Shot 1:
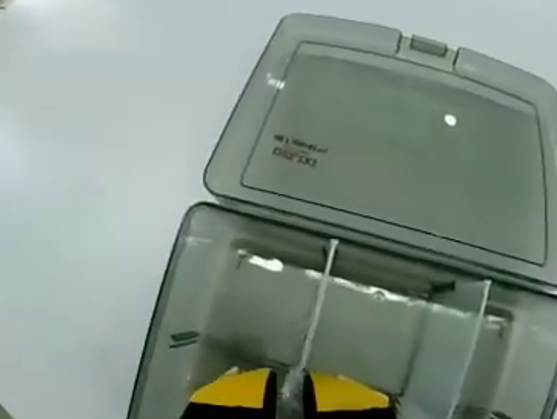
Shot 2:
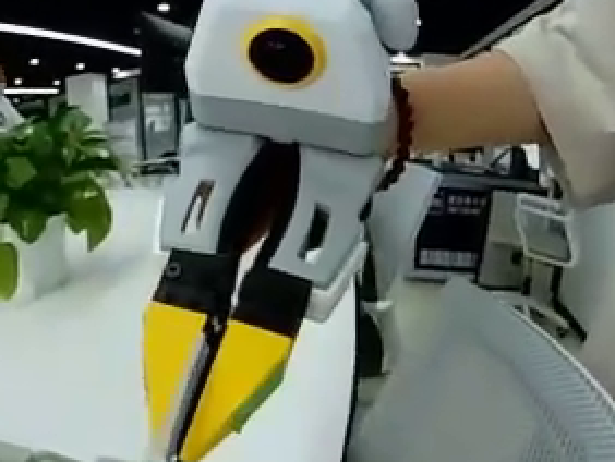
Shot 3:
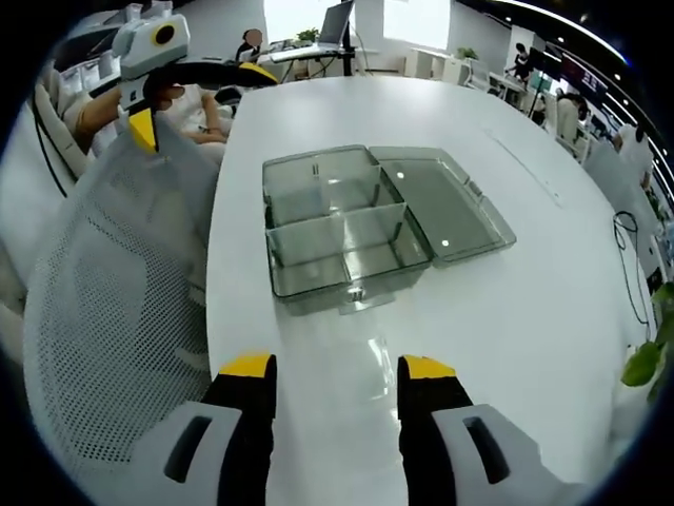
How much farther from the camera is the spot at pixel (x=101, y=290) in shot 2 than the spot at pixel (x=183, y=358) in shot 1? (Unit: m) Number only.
0.548
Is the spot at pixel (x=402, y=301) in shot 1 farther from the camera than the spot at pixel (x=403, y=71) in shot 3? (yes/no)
No
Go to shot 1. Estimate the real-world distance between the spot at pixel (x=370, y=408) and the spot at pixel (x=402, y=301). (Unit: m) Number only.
0.069
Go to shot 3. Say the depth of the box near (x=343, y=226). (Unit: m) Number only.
0.177
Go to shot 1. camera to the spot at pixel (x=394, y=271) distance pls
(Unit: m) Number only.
0.132
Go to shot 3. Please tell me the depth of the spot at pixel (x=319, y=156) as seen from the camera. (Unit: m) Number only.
0.230
